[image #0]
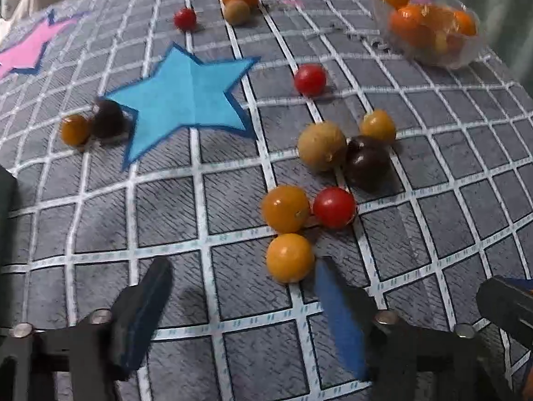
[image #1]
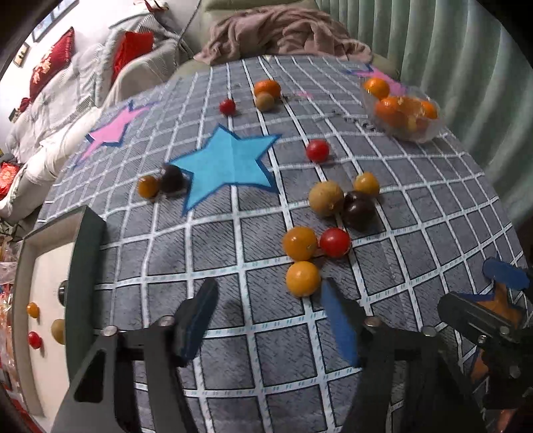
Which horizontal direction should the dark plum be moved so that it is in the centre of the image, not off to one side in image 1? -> left
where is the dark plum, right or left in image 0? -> right
